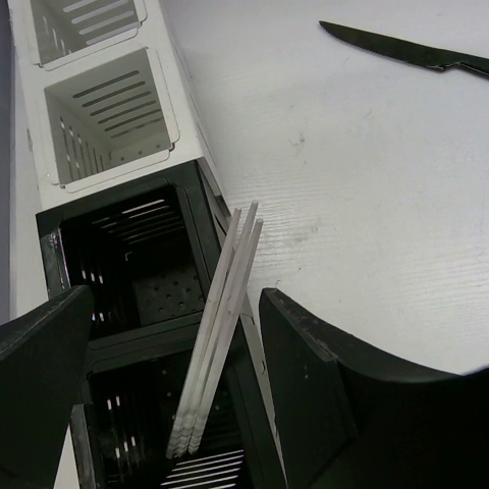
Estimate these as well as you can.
How far must the arm move sideways so the gripper is aligned with the black knife seen at column 417, row 56?
Right: 20.3 cm

In gripper-forward terms, how far away is the black caddy seen at column 122, row 199 from the tips?
9.0 cm

how far is the white caddy seen at column 116, row 173 away from the gripper tips
11.4 cm

Looking at the image, is the black caddy seen at column 122, row 199 situated on the gripper's left or right?
Left

